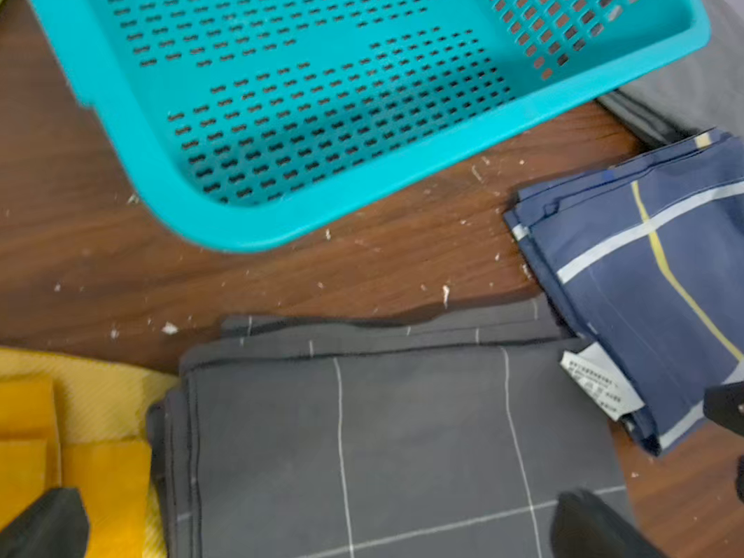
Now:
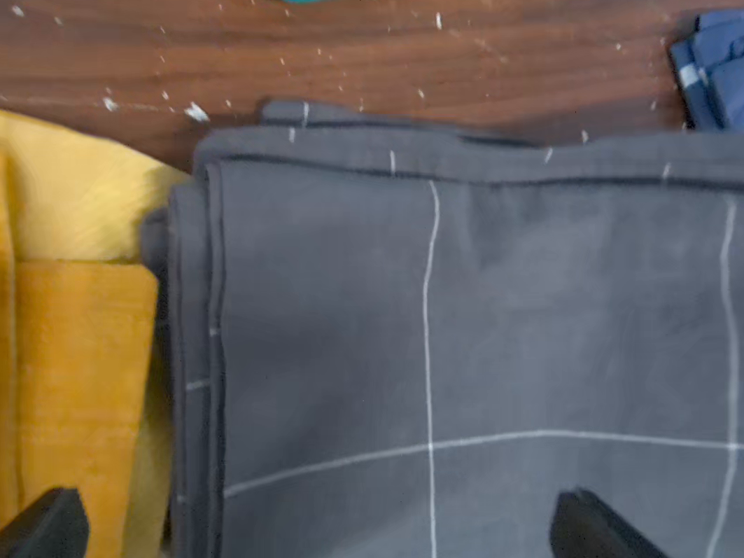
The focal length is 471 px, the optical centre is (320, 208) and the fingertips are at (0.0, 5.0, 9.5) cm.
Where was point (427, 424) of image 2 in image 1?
[347, 531]
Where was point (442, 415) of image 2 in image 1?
[357, 523]
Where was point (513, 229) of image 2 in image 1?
[392, 383]
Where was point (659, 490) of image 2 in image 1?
[504, 552]
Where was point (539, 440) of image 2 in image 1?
[432, 532]
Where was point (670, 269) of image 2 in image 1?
[484, 398]
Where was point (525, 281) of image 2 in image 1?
[403, 418]
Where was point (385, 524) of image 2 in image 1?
out of view
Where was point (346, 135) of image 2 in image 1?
[279, 335]
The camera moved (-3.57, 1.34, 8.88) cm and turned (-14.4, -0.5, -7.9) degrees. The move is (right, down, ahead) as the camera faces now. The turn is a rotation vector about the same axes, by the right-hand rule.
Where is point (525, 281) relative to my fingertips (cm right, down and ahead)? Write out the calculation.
Match in image 1: (403, 418)
Lens distortion: small
With the camera's turn undone = (403, 418) rotated by (14.4, 0.5, 7.9) degrees = (381, 297)
Shift in x = 381 − 525 = -144 px
Pixels from centre = 381 − 320 = 61 px
Depth = (focal length × move right − pixels from centre × move ahead) / shift = (471 × (-3.57) − 61 × 8.88) / (-144) = (-1681.47 − 541.68) / (-144) = -2223.15 / (-144) = 15.4 cm
Right of the camera ≈ 6.7 cm
Down from the camera ≈ 2.2 cm
Offset = (right, down, depth) − fingertips = (6.7, 2.2, 15.4) − (0.0, 5.0, 9.5) = (6.7, -2.8, 5.9) cm
Between the fingers? no
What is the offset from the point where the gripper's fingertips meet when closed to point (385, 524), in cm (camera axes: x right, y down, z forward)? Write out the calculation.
Match in image 1: out of view, so can't triangulate
Estimated depth ≈ 12.7 cm
Right of the camera ≈ 1.8 cm
Down from the camera ≈ 8.0 cm
Offset = (right, down, depth) − fingertips = (1.8, 8.0, 12.7) − (0.0, 5.0, 9.5) = (1.8, 3.0, 3.2) cm
Between the fingers? no
